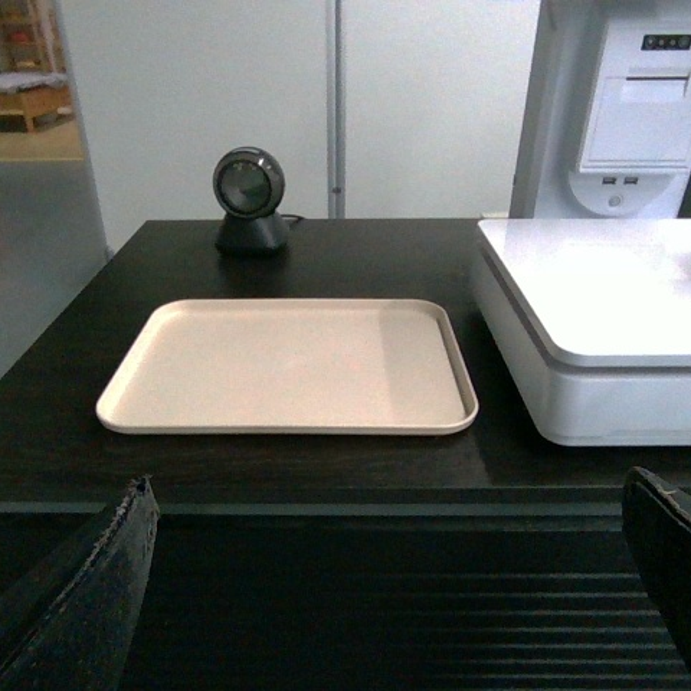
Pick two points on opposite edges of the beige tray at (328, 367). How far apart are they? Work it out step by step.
True size ~ 30.1 cm
Edge pixels: (120, 367), (464, 367)
Size in the image = 464 - 120 = 344 px
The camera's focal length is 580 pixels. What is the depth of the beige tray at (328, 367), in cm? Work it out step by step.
Distance = focal length * true size / size in the image = 580 * 30.1 / 344 = 50.8 cm
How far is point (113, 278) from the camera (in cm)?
70.4
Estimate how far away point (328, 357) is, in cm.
53.6
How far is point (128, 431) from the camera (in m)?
0.441
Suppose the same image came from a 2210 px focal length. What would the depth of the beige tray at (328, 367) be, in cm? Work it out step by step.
Distance = focal length * true size / size in the image = 2210 * 30.1 / 344 = 193.4 cm
